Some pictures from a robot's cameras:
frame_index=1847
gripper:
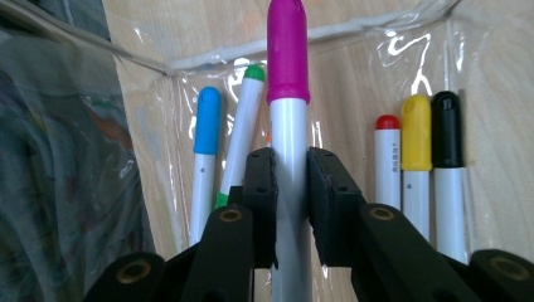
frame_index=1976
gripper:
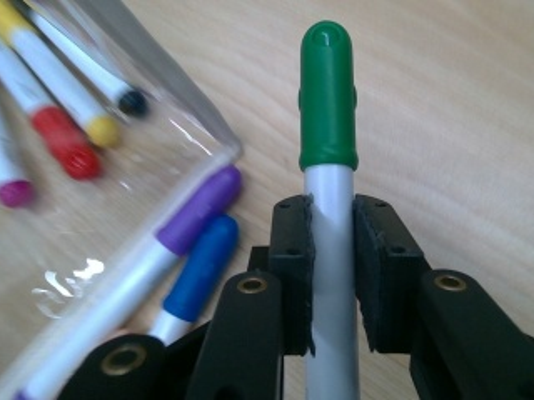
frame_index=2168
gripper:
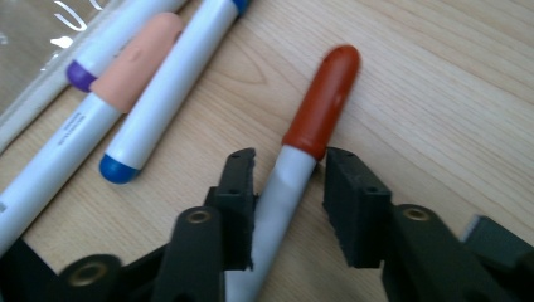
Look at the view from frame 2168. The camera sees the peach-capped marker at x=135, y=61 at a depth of 0.112 m.
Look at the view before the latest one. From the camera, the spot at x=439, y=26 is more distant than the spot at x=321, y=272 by 0.097 m.
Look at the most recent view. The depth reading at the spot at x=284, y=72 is 0.122 m.
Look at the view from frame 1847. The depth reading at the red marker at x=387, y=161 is 0.171 m.
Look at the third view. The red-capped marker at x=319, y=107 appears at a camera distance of 0.107 m.
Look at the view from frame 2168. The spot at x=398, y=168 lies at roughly 0.111 m from the camera.
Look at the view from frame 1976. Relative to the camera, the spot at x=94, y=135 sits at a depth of 0.190 m.
